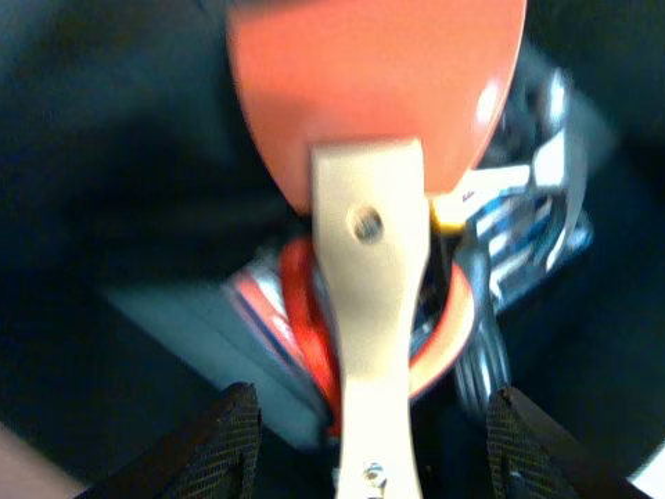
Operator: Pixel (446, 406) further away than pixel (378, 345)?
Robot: Yep.
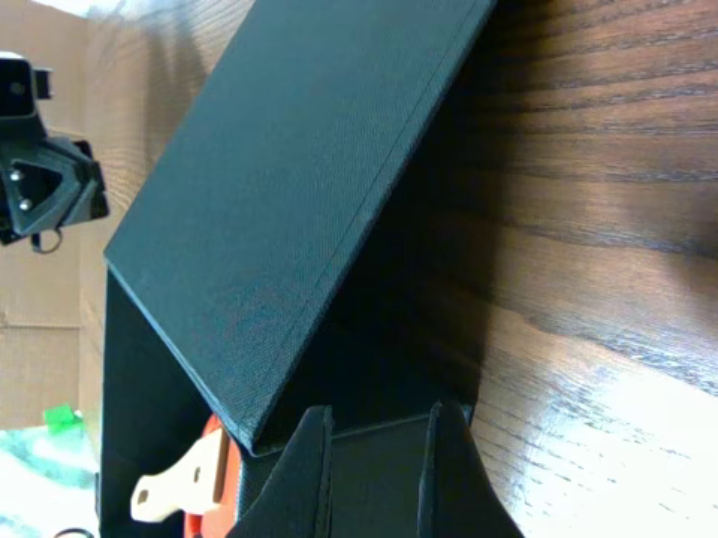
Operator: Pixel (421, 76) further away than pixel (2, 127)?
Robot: Nope.
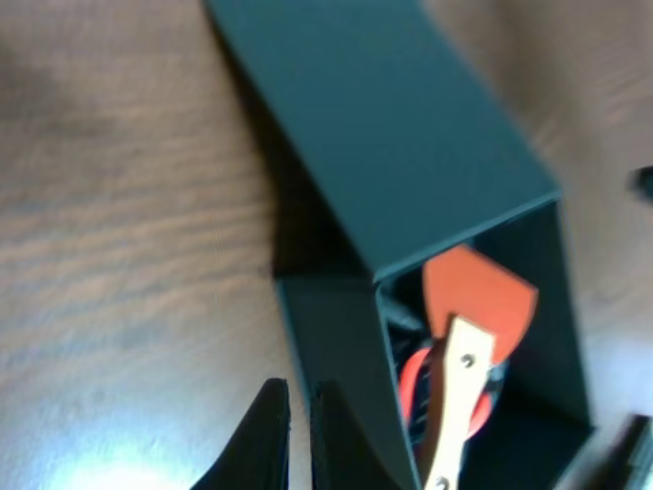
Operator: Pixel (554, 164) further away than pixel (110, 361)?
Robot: Yep.
